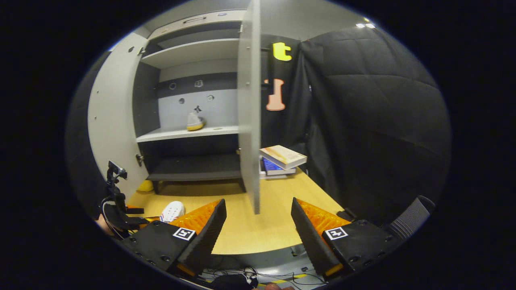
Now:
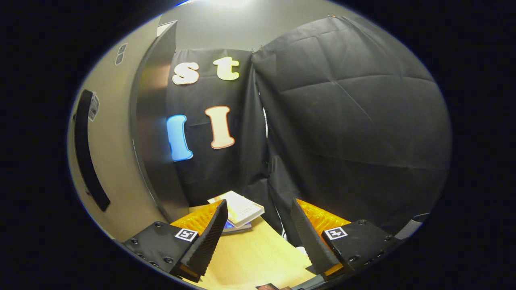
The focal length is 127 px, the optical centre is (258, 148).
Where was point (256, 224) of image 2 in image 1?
[297, 172]
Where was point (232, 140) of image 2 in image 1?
[283, 106]
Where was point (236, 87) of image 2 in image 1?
[289, 67]
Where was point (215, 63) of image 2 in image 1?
[271, 46]
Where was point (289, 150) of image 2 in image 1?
[328, 121]
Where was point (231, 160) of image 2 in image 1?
[280, 121]
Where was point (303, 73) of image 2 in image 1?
[345, 65]
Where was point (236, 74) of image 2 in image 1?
[289, 57]
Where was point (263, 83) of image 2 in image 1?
[311, 67]
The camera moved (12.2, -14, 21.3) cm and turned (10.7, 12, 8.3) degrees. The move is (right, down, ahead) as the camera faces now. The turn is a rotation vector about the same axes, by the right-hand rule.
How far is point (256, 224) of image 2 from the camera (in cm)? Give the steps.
Match in image 1: (297, 172)
Lens distortion: too large to triangulate
Estimated depth ~ 54.5 cm
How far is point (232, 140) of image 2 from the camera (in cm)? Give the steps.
Match in image 1: (283, 106)
Lens distortion: too large to triangulate
Estimated depth ~ 84.2 cm
